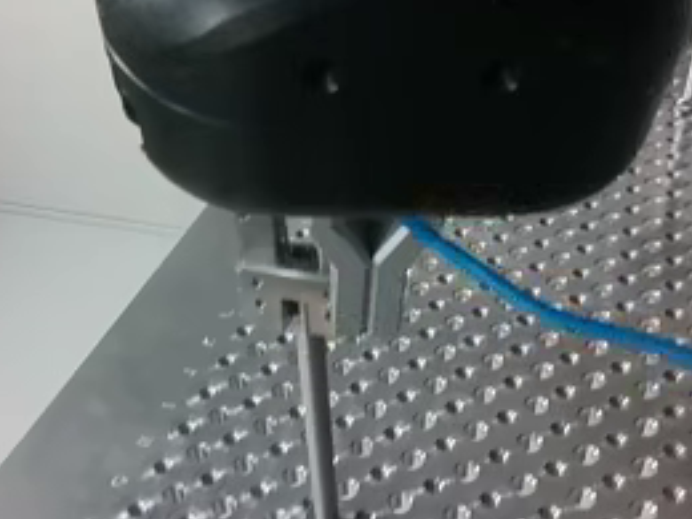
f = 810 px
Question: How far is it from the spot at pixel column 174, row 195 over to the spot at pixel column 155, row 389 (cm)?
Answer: 120.5 cm

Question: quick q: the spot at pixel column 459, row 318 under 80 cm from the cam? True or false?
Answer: true

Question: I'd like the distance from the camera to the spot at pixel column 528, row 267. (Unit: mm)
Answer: 395 mm

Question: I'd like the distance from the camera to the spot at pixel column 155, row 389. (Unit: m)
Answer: 0.339 m

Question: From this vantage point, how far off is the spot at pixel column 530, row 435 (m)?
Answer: 0.314 m

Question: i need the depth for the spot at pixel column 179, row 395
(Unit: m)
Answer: 0.335 m

